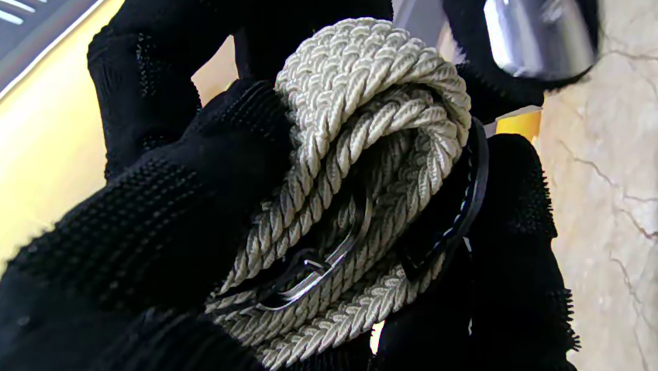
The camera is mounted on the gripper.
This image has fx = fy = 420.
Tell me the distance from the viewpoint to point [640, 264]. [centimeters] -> ~30.6cm
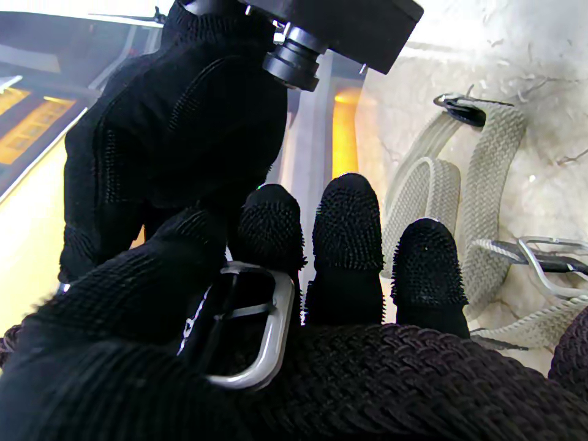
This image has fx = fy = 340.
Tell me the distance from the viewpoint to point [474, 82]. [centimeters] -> ~35.7cm
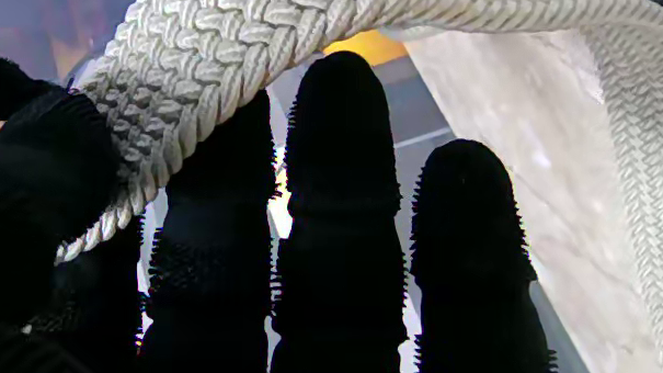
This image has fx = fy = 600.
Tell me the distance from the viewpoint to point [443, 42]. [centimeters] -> ~43.3cm
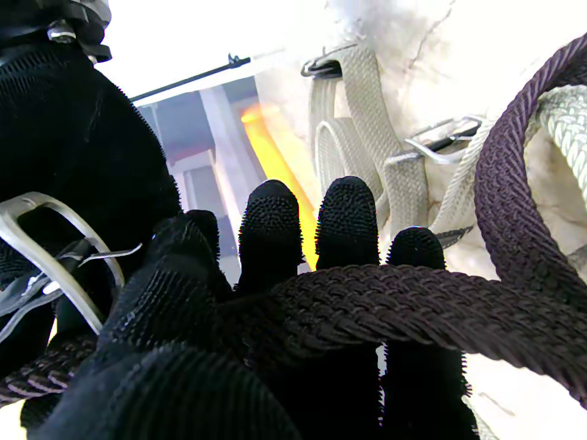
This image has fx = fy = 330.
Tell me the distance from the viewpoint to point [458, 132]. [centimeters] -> ~21.1cm
